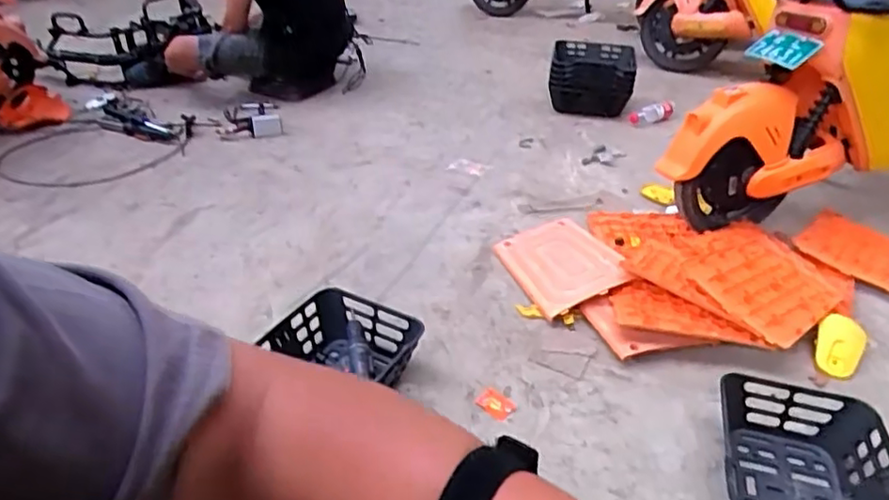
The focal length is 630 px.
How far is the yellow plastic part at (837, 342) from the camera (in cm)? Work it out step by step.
Opposite edges: (840, 314), (840, 380)
Actual size ~ 13.7 cm
Size in the image = 380 - 314 = 66 px
Depth = focal length * actual size / size in the image = 630 * 13.7 / 66 = 130.8 cm
